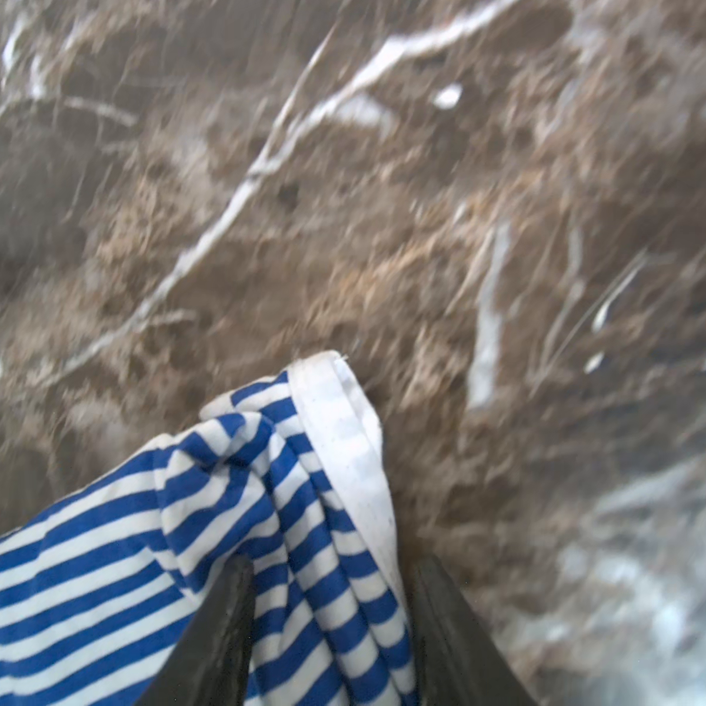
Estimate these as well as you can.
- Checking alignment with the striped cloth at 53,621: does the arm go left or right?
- Left, I think.
